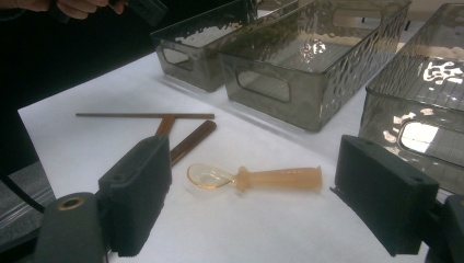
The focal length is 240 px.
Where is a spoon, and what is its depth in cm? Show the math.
Position in the image: (208, 178)
Edge pixels: (188, 176), (320, 180)
Size in the image = √((320 - 188)² + (180 - 176)²) = 132 px
Physical size ≈ 13.5 cm
Distance = focal length · physical size / size in the image = 240 · 13.5 / 132 = 24.5 cm
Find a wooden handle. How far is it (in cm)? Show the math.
Position in the image: (299, 178)
Edge pixels: (236, 179), (321, 178)
Size in the image = √((321 - 236)² + (179 - 178)²) = 85 px
Physical size ≈ 7.9 cm
Distance = focal length · physical size / size in the image = 240 · 7.9 / 85 = 22.3 cm
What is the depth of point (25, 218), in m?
1.09
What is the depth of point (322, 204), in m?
0.21
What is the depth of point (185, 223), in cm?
21.8
